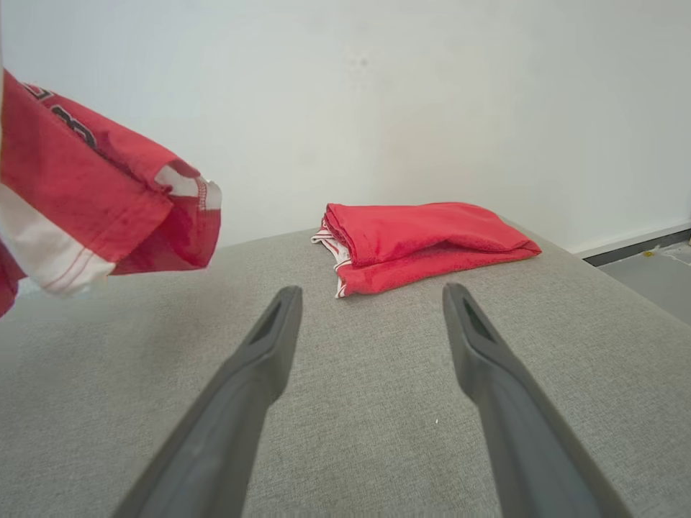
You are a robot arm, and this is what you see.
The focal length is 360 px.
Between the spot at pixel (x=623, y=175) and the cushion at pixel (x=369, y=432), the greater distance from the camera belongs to the spot at pixel (x=623, y=175).
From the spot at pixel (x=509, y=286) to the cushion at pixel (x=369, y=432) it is 18.9 centimetres.
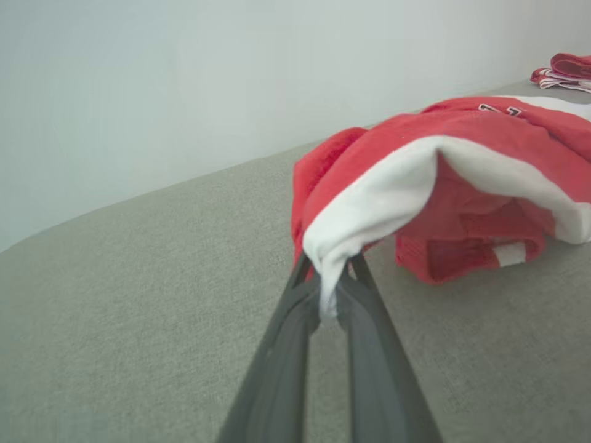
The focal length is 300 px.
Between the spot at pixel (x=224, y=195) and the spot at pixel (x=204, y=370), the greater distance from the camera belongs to the spot at pixel (x=224, y=195).
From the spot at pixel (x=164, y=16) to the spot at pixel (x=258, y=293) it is 46.0 centimetres.
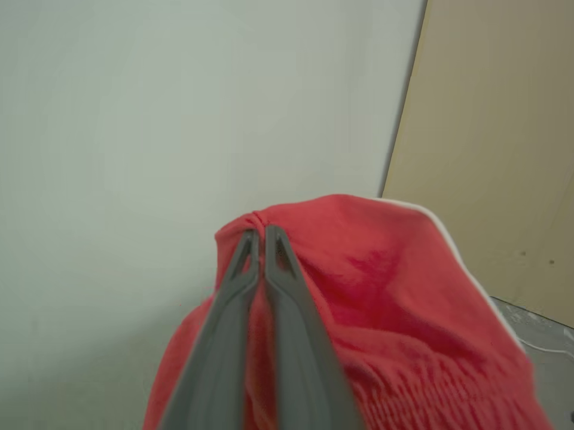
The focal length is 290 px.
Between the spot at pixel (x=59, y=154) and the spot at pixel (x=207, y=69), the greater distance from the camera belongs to the spot at pixel (x=207, y=69).
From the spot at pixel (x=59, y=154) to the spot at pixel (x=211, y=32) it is 32.5 centimetres.
